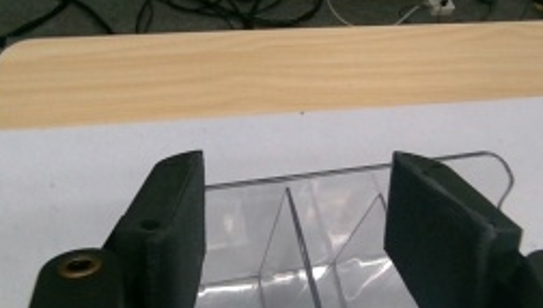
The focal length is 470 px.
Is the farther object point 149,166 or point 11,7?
point 11,7

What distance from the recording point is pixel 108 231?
24.5cm

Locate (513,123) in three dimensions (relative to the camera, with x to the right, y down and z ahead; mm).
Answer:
(167, -20, 324)

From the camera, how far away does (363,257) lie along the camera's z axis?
0.825 feet

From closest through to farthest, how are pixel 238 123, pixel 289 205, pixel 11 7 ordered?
pixel 289 205 → pixel 238 123 → pixel 11 7

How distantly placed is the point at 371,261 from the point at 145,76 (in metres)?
0.199

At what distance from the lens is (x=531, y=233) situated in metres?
0.278

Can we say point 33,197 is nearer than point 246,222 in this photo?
No

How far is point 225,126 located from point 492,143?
0.582 ft

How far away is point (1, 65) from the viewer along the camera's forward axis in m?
0.323

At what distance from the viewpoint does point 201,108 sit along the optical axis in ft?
1.056

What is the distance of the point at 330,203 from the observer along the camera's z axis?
19.1 cm

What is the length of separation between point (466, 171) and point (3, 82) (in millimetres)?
298

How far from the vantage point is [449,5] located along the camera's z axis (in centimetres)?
137.0

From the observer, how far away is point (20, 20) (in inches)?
46.26

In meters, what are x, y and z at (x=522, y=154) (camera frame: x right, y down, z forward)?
(0.166, 0.000, 0.310)

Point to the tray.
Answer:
(317, 272)

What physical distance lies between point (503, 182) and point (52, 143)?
9.31 inches
